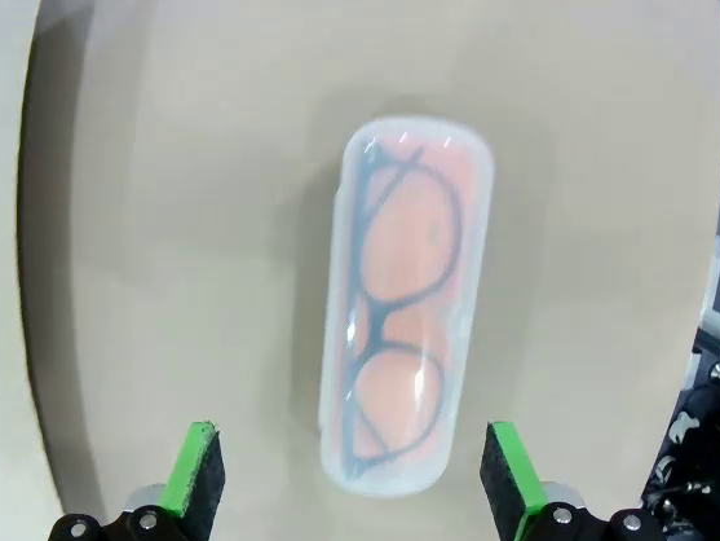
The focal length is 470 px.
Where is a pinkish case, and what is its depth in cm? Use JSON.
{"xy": [403, 302], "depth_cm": 19.3}
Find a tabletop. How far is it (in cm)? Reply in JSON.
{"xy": [164, 192], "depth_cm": 19.1}
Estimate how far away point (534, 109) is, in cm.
19.8
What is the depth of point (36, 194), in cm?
18.2
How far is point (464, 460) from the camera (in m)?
0.246
